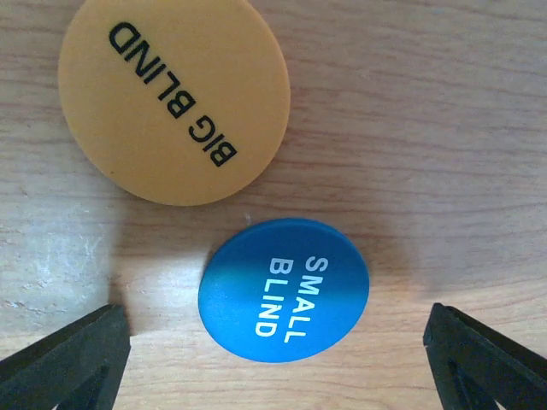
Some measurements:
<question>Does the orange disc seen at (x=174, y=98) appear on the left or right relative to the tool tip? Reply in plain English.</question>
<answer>Left!</answer>
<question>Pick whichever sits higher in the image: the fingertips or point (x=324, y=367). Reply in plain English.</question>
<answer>In the image, the fingertips appear higher than point (x=324, y=367).</answer>
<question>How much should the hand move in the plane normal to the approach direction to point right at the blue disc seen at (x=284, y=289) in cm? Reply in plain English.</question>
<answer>0.2 cm right and 1.0 cm up should do it.</answer>
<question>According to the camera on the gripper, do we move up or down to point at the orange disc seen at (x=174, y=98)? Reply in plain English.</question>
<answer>Up, in the camera frame.</answer>
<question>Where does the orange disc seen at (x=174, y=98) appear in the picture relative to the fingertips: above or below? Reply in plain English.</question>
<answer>In the picture, the orange disc seen at (x=174, y=98) is above the fingertips.</answer>
